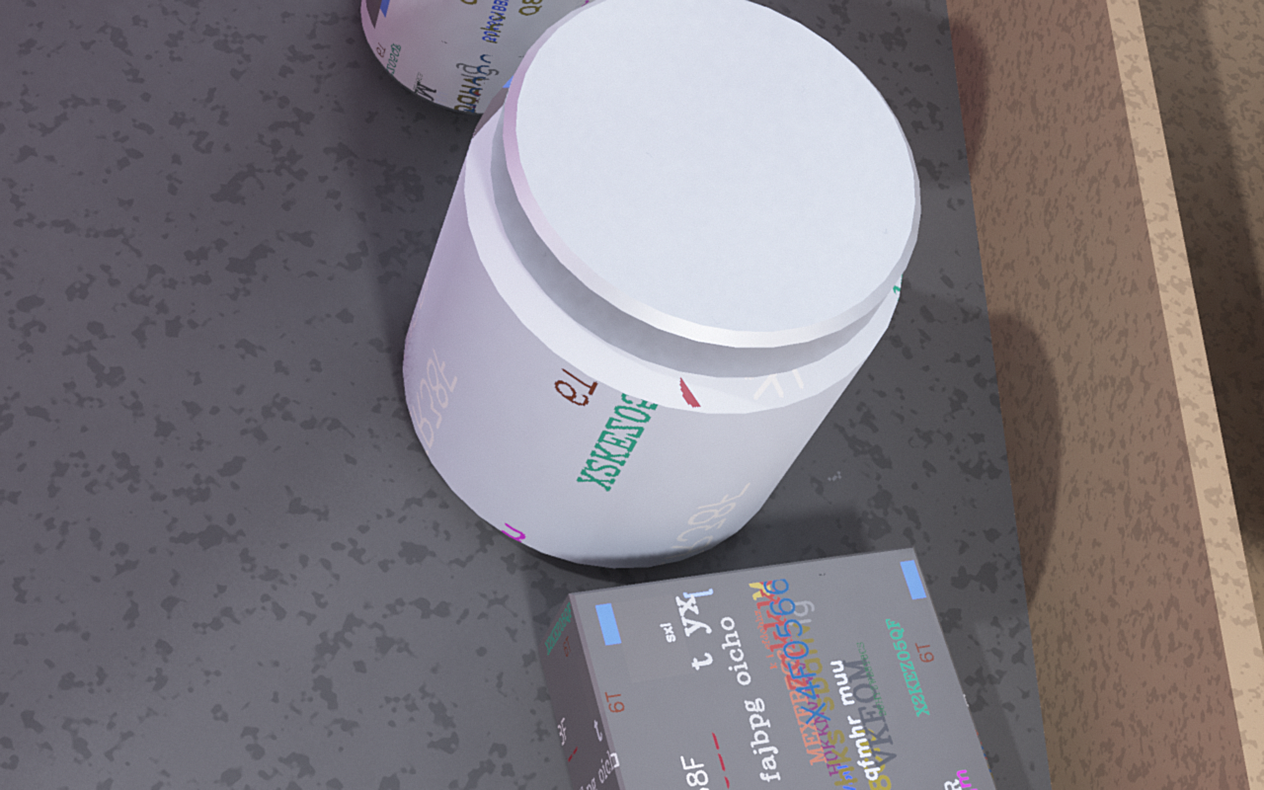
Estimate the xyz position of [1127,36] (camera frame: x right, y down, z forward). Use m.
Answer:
(0.108, -0.079, 0.460)

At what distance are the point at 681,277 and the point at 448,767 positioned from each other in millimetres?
114

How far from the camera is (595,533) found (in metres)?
0.428

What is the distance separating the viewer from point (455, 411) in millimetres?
422

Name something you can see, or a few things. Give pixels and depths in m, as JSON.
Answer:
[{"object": "jar", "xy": [657, 276], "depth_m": 0.372}]

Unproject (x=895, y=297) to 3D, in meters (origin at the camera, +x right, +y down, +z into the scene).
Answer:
(0.051, -0.019, 0.408)

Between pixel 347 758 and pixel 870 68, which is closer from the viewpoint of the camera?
pixel 347 758

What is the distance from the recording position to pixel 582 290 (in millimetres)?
371

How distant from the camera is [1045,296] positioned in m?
0.479

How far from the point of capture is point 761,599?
0.421 metres

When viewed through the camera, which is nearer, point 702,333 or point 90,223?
point 702,333

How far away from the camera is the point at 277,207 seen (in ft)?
1.543

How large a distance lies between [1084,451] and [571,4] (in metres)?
0.149

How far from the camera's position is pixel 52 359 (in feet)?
1.435

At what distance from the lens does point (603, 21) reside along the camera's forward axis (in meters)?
0.397

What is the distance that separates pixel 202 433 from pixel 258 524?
0.078 feet

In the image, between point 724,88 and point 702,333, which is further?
point 724,88

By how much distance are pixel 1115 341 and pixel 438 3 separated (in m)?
0.164
